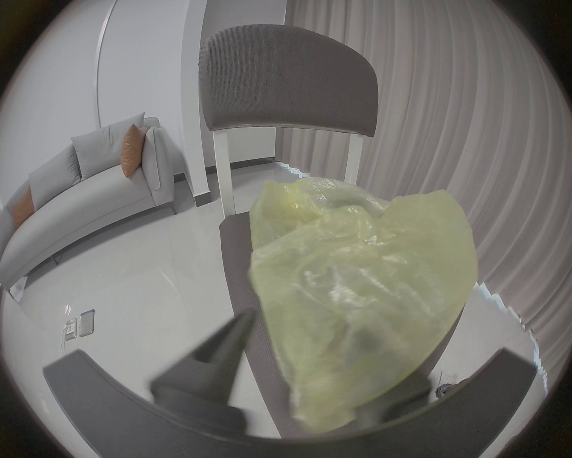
I want to know how far the spot at (208, 325) is from the camera.
A) 48.7cm
B) 15.8cm
C) 9.0cm
D) 27.7cm
A) 48.7cm
I want to know how far the spot at (162, 166) is from the camera.
A) 47.1cm
B) 76.7cm
B) 76.7cm
I want to know how far the spot at (149, 234) is from the camera.
A) 51.7cm
B) 82.7cm
B) 82.7cm
